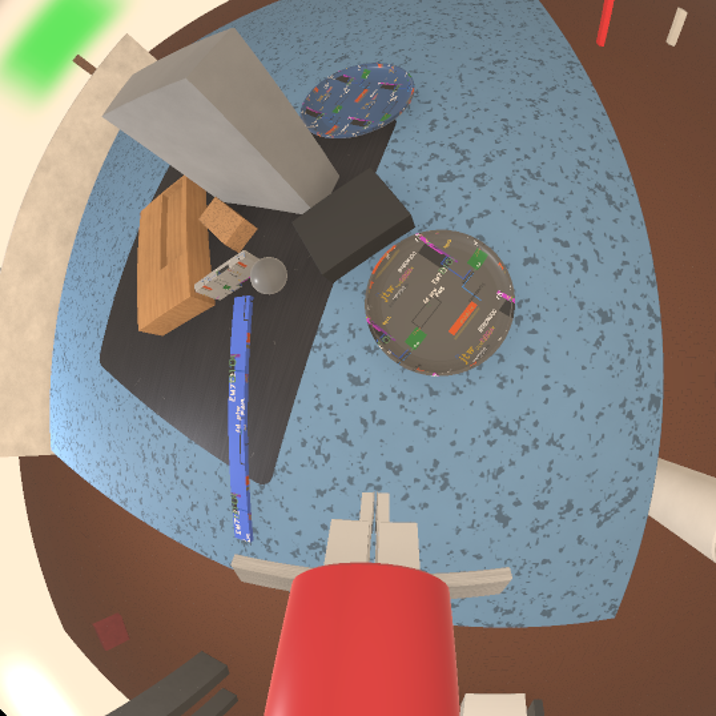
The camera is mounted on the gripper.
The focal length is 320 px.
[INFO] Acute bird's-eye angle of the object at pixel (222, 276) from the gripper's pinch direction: 24°
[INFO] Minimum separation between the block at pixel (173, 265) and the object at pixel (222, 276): 0.3 inches
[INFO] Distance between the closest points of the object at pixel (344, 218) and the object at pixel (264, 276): 1.3 inches
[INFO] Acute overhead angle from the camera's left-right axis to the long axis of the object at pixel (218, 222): 41°
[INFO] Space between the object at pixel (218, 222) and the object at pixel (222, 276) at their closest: 1.4 inches
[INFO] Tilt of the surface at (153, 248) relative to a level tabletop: 2°
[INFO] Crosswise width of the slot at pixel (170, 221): 1.7 inches
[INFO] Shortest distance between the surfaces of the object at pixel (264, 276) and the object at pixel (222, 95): 2.5 inches
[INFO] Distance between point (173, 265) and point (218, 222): 3.1 inches
